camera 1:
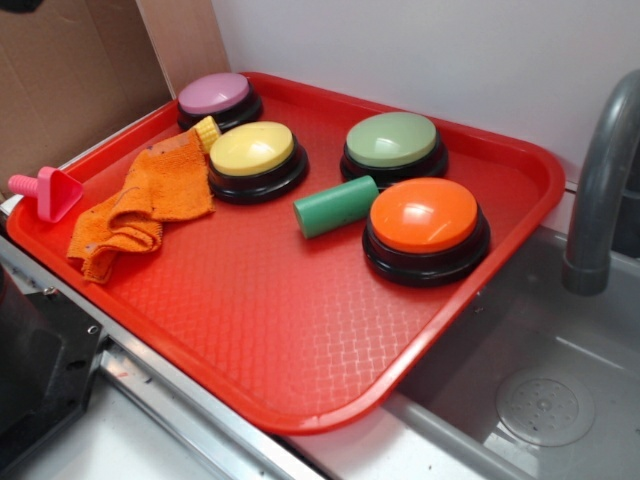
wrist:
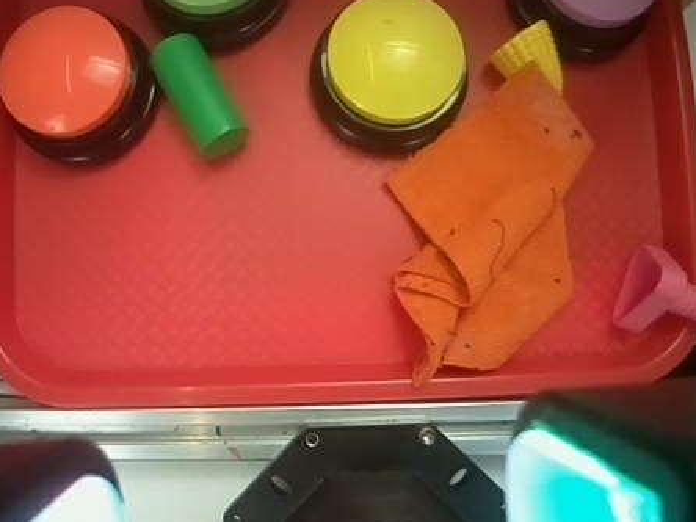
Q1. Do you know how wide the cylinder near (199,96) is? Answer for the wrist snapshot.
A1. ~2.9 cm

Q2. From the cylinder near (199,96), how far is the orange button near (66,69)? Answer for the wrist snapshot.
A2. ~7.1 cm

